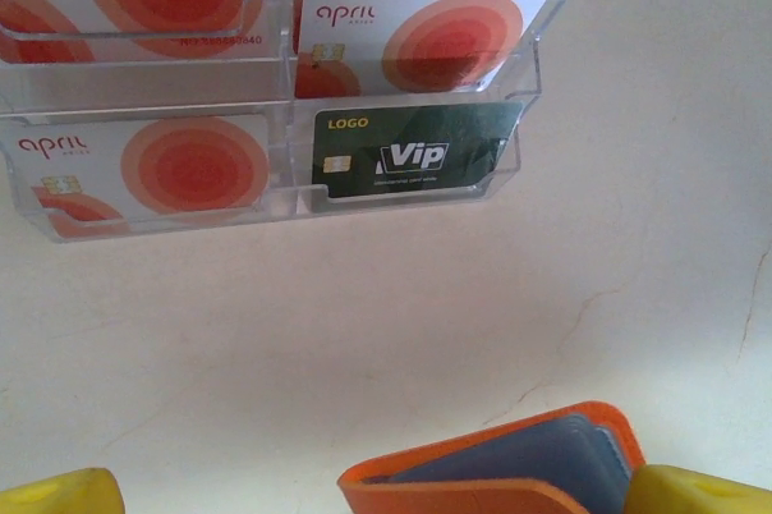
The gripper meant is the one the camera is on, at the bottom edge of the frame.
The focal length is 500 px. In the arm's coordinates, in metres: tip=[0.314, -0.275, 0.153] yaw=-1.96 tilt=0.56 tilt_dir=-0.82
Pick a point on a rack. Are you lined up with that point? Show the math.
Rack: at (21, 95)
Going straight down, the gripper lands at: (294, 402)
Offset right in the image ≈ -0.111 m
Offset up in the image ≈ 0.130 m
Image right, in the arm's axes = (cos(yaw), sin(yaw)) = (cos(-1.96), sin(-1.96)) = (-0.379, -0.925)
Image up, in the arm's axes = (-sin(yaw), cos(yaw)) = (0.925, -0.379)
Move = offset right · image right + offset up · image up = -0.111 · (-0.379, -0.925) + 0.130 · (0.925, -0.379) = (0.162, 0.053) m
Goal = tip + move = (0.314, -0.275) + (0.162, 0.053) = (0.476, -0.222) m
Distance to move = √(0.162² + 0.053²) = 0.170 m
Lined up (within 0.02 m)? 0.170 ≥ 0.02, so no
